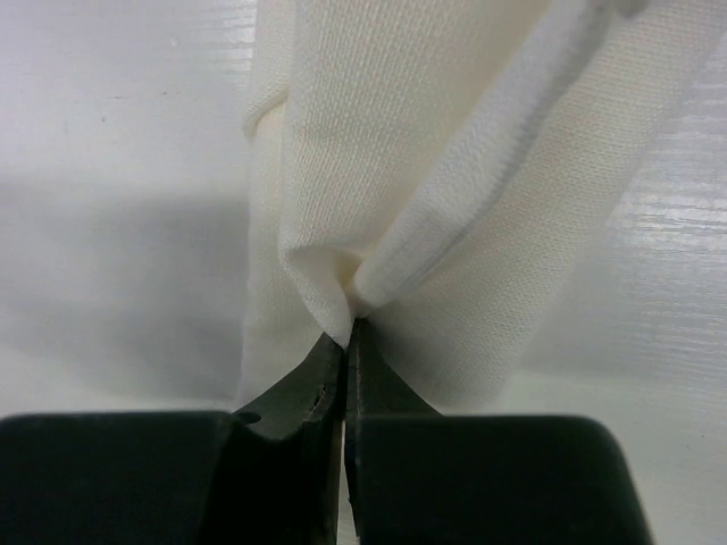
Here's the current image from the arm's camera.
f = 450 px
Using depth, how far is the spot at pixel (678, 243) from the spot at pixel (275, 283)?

~11.5 cm.

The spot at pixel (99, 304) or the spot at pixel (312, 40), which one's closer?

The spot at pixel (312, 40).

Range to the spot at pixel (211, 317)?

~17.5 cm.

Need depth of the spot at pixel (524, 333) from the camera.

~12.8 cm.

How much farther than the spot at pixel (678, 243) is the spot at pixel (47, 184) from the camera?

~5.8 cm.

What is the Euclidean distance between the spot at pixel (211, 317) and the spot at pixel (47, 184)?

~8.0 cm.

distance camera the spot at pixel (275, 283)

~14.9 cm.

